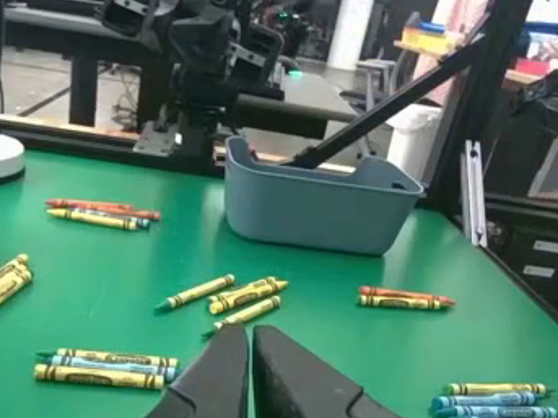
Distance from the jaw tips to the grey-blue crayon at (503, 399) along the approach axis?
21.3 cm
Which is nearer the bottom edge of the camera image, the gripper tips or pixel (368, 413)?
pixel (368, 413)
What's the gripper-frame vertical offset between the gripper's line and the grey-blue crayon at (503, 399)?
down: 16.4 cm
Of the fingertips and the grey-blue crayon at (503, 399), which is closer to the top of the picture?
the fingertips
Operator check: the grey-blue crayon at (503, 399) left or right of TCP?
right
